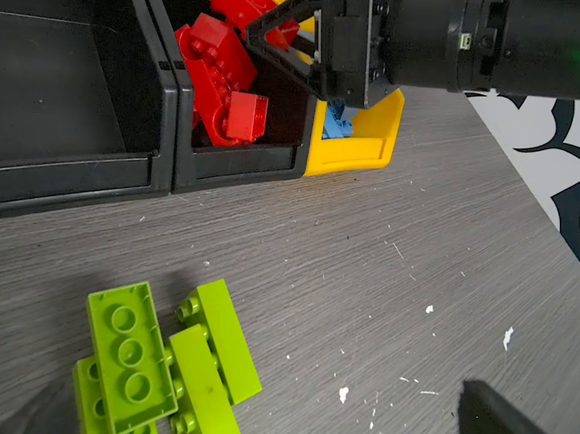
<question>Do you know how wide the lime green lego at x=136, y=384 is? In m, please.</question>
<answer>0.032</answer>
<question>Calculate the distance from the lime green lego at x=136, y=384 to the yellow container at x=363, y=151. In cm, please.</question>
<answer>27.0</answer>
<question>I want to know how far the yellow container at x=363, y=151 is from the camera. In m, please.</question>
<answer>0.378</answer>
